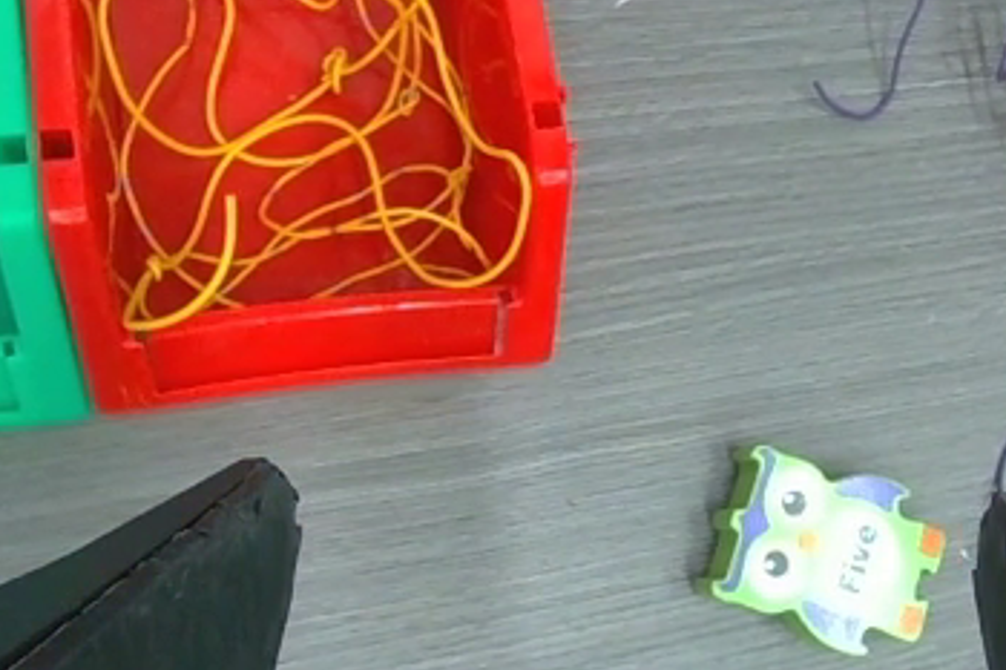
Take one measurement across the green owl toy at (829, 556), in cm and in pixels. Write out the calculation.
Actual span ≈ 6.5 cm
Edge pixels: (720, 526), (917, 580)
Span in pixels = sqrt((917 - 720)^2 + (580 - 526)^2) = 204 px
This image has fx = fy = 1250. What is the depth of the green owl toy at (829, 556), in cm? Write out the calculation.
Depth = focal length * actual span / span in pixels = 1250 * 6.5 / 204 = 39.8 cm
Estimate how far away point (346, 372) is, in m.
0.33
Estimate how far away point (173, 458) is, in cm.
34.7
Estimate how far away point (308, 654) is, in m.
0.35
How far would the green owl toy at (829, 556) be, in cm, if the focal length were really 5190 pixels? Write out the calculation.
Depth = focal length * actual span / span in pixels = 5190 * 6.5 / 204 = 165.4 cm
